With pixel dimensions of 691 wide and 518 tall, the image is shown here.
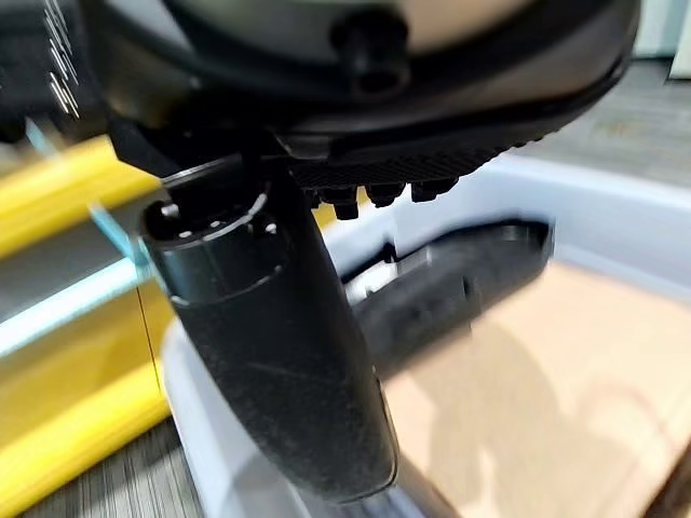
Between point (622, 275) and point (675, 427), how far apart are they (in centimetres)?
13.4

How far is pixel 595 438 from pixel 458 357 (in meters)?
0.10

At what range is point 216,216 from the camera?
67 mm

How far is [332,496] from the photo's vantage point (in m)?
0.10

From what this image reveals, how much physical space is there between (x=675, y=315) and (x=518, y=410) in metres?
0.15

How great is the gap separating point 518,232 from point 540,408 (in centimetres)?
18.1

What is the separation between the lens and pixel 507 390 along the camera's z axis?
0.25 m

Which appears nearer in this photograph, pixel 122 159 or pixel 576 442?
pixel 122 159

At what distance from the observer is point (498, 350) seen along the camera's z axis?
0.27 meters

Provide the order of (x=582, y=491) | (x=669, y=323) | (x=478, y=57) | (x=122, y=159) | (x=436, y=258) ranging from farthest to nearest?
(x=436, y=258)
(x=669, y=323)
(x=582, y=491)
(x=122, y=159)
(x=478, y=57)

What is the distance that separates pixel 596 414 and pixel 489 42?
0.27m

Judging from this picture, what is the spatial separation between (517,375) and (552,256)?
0.473 feet

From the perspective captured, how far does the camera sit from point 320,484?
0.317ft

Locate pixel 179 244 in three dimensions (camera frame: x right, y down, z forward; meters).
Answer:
(-0.031, -0.005, 0.061)

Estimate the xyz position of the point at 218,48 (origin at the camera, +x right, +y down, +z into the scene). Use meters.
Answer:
(-0.019, -0.033, 0.049)

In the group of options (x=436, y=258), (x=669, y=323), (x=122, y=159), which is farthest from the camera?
(x=436, y=258)

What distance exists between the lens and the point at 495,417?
236 mm

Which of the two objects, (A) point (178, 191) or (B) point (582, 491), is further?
(B) point (582, 491)

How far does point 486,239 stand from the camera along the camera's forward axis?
1.147ft

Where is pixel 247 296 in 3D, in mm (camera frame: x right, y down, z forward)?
(-19, 5, 65)

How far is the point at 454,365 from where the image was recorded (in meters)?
0.27

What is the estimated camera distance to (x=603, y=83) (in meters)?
0.06

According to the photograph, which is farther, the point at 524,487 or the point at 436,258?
the point at 436,258
